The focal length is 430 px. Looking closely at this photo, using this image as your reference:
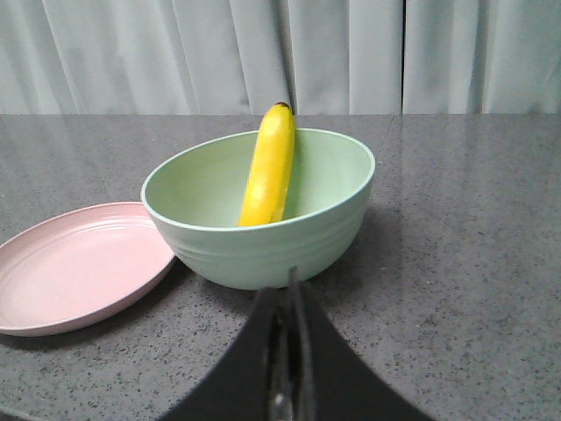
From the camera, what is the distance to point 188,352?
329 millimetres

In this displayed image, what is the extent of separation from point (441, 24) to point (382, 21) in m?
0.088

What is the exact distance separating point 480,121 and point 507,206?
266 millimetres

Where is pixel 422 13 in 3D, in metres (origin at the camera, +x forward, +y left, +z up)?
(0.658, -0.219, 0.282)

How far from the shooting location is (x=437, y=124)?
2.232ft

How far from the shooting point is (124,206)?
1.647ft

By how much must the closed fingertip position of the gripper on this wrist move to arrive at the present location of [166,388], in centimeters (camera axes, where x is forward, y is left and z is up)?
(18.7, 8.0, -9.9)

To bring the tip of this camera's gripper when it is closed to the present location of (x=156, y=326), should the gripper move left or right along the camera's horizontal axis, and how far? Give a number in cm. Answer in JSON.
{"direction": "left", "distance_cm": 10.3}

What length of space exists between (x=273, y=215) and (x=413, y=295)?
0.139 meters

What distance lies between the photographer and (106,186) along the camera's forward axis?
622mm

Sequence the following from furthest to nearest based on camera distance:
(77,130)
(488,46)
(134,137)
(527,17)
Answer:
(77,130)
(134,137)
(488,46)
(527,17)

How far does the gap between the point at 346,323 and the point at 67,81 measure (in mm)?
884

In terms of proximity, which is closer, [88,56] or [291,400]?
[291,400]

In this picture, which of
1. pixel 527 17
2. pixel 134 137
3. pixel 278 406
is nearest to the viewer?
pixel 278 406

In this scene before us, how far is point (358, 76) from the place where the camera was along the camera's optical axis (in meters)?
0.741

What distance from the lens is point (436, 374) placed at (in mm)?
286

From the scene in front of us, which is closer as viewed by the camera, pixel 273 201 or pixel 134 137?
pixel 273 201

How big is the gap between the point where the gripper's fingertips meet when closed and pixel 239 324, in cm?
24.3

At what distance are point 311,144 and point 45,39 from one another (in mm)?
764

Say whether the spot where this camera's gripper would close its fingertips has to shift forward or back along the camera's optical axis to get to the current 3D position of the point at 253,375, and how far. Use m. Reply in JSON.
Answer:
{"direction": "back", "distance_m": 0.044}

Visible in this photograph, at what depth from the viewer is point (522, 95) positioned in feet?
2.194

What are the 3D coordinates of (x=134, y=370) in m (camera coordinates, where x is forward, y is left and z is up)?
(0.320, 0.105, -0.125)

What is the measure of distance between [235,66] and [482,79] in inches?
16.63

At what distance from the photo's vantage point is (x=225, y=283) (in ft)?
1.113

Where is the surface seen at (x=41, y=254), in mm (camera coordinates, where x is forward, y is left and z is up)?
(463, 251, -58)

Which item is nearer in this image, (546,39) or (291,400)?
(291,400)

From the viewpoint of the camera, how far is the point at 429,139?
635 mm
